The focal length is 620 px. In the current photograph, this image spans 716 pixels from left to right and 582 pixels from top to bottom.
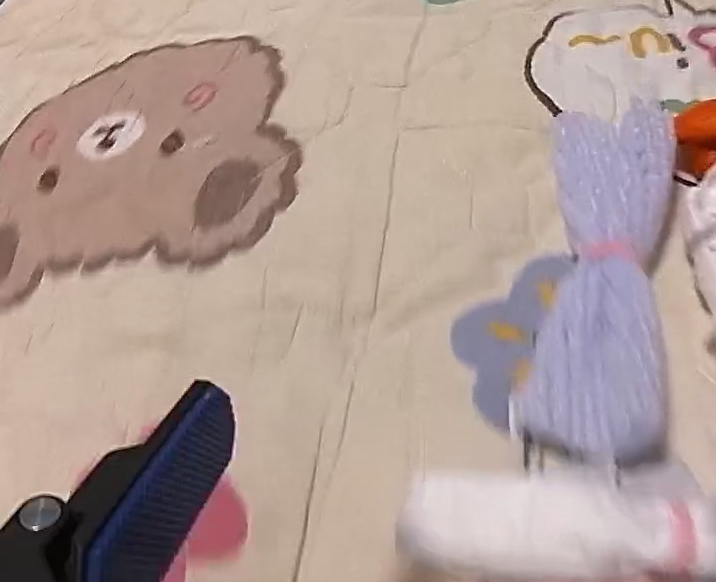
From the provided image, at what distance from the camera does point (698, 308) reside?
0.22 metres

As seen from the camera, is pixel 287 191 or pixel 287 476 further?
pixel 287 191

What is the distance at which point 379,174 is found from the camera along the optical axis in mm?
291

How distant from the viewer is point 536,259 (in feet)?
0.83

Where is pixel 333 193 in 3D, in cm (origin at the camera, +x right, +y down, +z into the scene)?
(-1.2, -4.6, 29.2)

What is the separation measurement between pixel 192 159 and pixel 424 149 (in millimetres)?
128

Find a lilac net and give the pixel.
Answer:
[609, 272]

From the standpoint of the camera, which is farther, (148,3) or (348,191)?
(148,3)

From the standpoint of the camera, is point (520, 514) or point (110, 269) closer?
point (520, 514)

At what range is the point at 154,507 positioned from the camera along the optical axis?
92 millimetres

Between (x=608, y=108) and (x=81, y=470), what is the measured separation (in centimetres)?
30.1

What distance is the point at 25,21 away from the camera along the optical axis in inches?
17.93

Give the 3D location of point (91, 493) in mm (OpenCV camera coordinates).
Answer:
(-43, 32, 87)

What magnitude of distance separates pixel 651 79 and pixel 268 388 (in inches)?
9.50

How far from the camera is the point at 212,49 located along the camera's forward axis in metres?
0.37

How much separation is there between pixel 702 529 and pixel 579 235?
13.3 centimetres

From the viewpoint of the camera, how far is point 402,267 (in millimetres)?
265

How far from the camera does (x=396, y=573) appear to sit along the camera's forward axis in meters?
0.20
